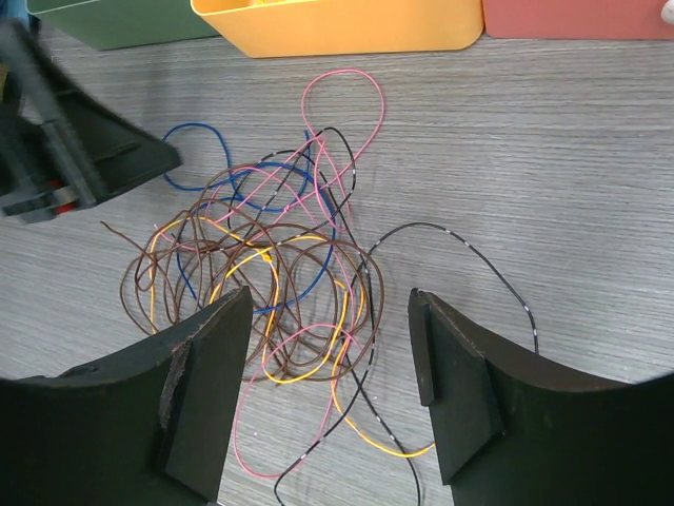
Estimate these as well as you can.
Q: If the camera had to face the green tray at x=103, y=23 squarely, which way would it rotate, right or left?
A: left
Q: In a top-bottom mirrored copy of this photo, which side shows the green tray at x=103, y=23, right or left?
A: left
